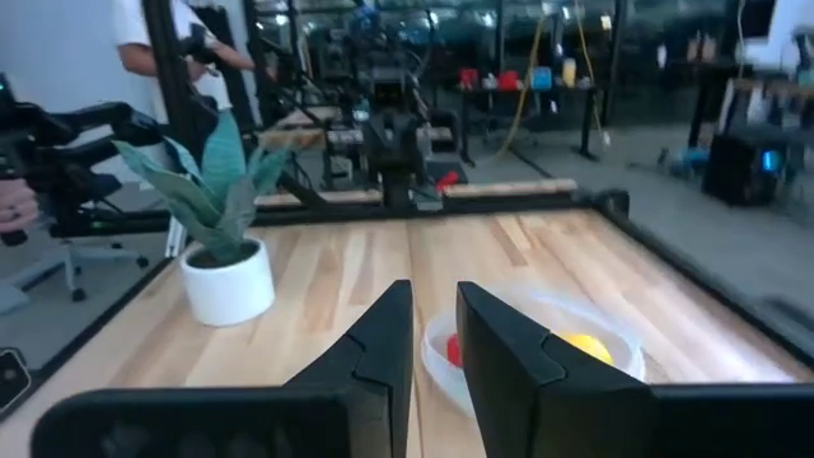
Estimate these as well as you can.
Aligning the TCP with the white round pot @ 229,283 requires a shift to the left.
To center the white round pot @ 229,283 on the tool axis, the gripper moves 20.9 cm to the left and 16.5 cm down.
